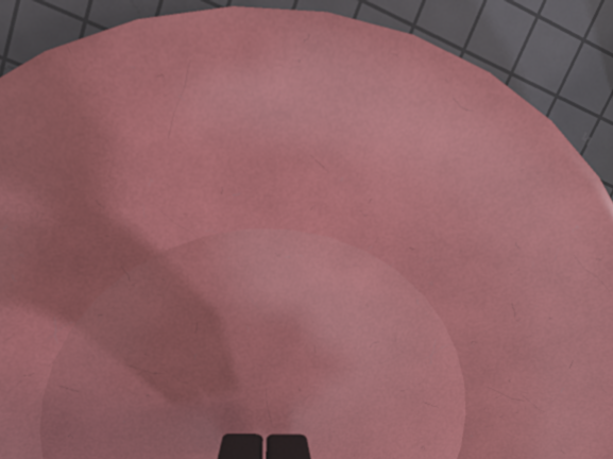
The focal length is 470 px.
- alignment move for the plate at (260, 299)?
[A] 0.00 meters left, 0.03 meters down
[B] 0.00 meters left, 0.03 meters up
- [B]
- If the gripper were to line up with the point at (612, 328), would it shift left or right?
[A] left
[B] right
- [B]
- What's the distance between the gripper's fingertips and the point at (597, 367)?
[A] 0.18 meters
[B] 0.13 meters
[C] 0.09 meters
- [C]
